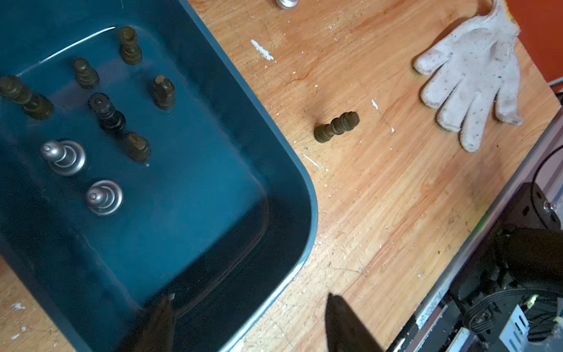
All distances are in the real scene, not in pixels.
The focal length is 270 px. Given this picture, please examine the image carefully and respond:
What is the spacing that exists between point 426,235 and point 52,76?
15.22 inches

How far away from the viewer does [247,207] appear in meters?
0.244

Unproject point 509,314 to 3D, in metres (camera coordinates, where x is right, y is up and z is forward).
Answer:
(0.249, -0.143, 0.354)

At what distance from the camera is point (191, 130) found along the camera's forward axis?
229 mm

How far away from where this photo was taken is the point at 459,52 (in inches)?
14.83

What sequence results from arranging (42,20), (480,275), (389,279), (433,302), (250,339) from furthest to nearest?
(480,275) > (433,302) > (389,279) > (250,339) > (42,20)

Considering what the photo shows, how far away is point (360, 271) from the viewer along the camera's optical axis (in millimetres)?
289

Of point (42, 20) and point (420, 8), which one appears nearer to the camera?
point (42, 20)

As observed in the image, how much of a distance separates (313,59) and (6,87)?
25.9 centimetres

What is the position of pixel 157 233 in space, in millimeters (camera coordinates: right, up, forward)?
(-100, -43, 211)

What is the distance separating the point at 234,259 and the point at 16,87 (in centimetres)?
19.1

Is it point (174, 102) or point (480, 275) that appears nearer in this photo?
point (174, 102)

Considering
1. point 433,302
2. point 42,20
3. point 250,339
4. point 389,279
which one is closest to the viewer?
point 42,20

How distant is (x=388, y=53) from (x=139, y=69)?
28.0 centimetres

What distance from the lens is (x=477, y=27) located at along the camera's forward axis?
39.3cm

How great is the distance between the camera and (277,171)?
0.219 m

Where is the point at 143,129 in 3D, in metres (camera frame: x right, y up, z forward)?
(-0.116, 0.036, 0.213)

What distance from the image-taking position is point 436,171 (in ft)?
1.135

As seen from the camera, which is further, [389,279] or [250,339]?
[389,279]

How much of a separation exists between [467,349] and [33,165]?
443 millimetres

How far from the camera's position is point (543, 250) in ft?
1.073

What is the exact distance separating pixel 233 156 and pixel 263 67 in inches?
3.62

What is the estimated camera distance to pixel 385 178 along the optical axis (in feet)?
1.031
